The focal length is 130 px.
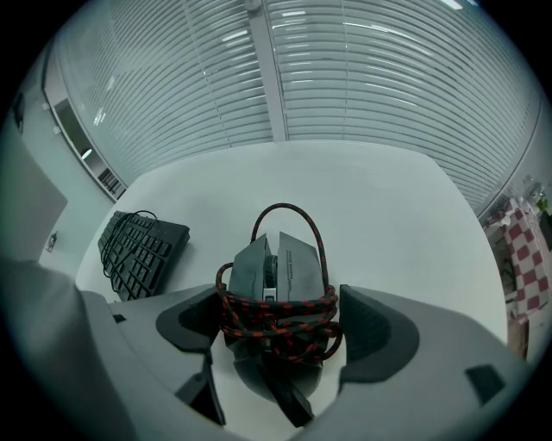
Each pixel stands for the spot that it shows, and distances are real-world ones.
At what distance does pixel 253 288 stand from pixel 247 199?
15.2 centimetres

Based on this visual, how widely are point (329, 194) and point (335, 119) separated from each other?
25.4cm

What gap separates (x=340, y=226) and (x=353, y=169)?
0.14m

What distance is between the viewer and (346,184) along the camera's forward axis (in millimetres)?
203

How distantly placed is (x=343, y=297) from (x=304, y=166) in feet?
0.75

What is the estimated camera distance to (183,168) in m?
0.34

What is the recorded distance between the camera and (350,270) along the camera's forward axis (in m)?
0.13

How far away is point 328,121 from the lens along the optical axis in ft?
0.95

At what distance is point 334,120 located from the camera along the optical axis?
283mm

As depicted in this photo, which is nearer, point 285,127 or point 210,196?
point 210,196

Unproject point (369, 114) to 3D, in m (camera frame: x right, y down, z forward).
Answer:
(0.247, -0.280, 0.247)

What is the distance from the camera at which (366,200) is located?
18.0 cm

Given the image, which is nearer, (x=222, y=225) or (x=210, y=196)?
(x=222, y=225)

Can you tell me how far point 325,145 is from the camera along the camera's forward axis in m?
0.28

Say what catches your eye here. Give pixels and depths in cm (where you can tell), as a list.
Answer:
- keyboard [142,249]
- white table [379,199]: 17.7 cm
- dark mouse [279,274]: 9.7 cm

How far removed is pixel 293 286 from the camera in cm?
9.1

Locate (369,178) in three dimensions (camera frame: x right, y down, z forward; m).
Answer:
(0.170, -0.075, 0.205)

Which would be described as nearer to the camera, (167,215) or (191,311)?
(191,311)
